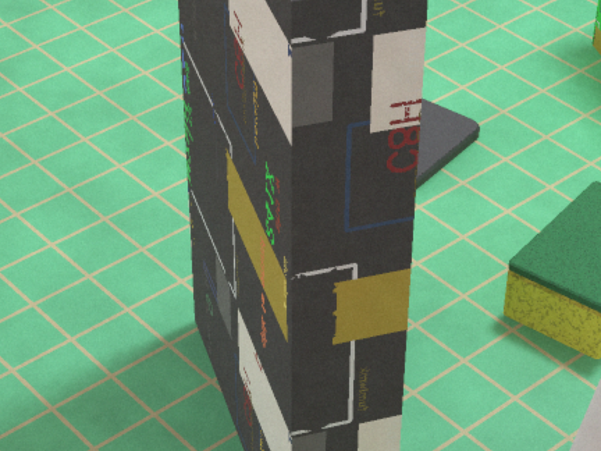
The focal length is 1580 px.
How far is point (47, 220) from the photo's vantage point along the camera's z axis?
936 mm

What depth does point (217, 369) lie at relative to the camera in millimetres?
822

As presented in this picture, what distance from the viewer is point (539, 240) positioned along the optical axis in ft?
2.825

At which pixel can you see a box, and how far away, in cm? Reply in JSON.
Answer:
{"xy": [302, 178], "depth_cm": 58.6}

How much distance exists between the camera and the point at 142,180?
38.11 inches

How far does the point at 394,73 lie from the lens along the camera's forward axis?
569mm

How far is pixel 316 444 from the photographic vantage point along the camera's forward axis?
2.219ft

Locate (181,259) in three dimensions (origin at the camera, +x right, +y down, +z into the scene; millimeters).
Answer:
(-68, 20, 909)

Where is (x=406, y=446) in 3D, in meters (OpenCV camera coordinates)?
(0.054, 0.111, 0.793)

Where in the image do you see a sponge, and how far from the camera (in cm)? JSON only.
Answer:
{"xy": [586, 269], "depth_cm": 84.2}

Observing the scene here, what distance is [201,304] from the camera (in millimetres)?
836

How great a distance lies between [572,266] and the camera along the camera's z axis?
843mm
